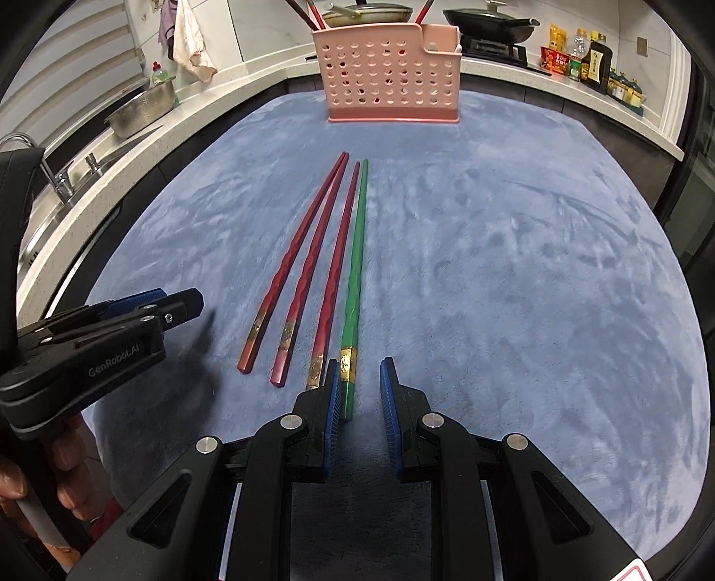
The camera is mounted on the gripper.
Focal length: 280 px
lens-to-pink holder seen at (389, 76) distance (cm) = 26.4
front-most of the spot at (351, 235), the spot at (460, 348) = spot at (460, 348)
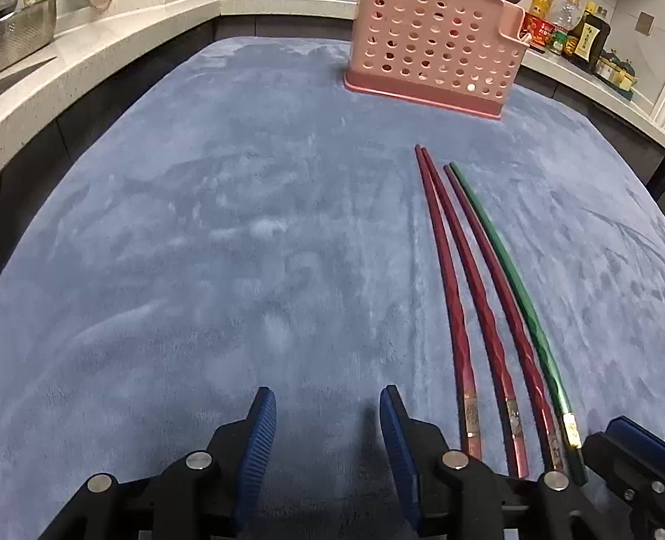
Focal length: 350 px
lens-to-blue tabletop seen at (213, 277) distance (cm) = 16.9
front-most of the spot at (197, 511), the spot at (307, 45) = spot at (197, 511)
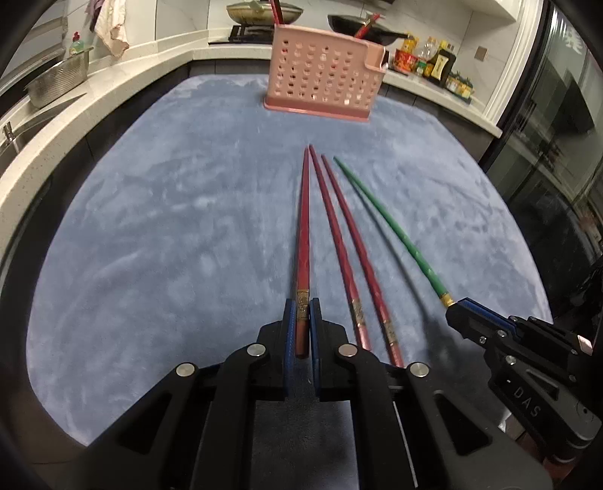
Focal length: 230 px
lens-to-blue-grey mat seen at (169, 225) distance (cm) = 17.9
front-most of the pink perforated utensil basket seen at (323, 74), the red chopstick seen at (303, 241) = red chopstick
